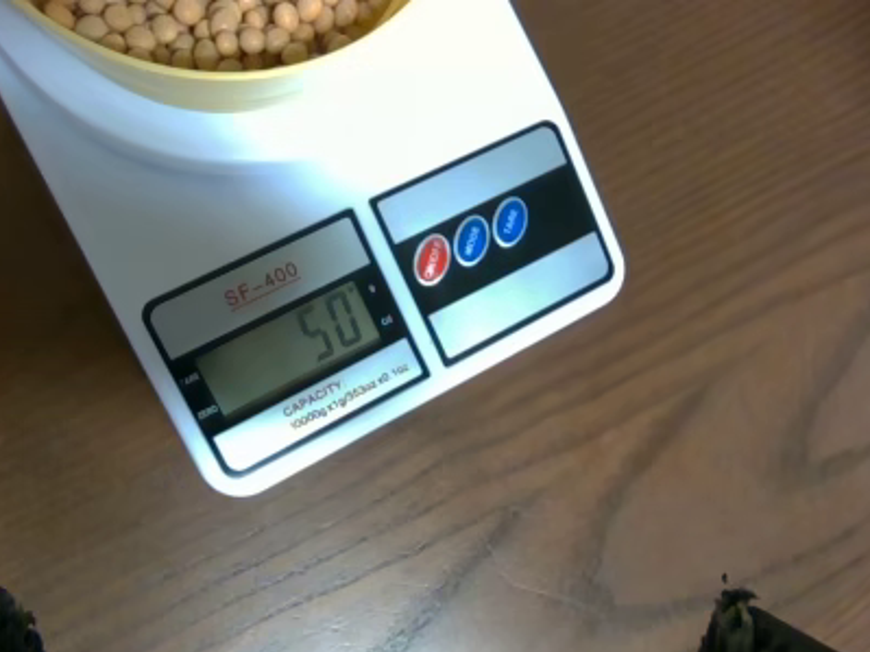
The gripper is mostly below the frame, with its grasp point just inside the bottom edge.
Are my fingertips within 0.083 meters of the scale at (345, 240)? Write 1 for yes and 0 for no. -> 0
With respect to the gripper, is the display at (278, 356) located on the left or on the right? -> left
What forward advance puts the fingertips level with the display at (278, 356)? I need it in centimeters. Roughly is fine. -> around 12 centimeters
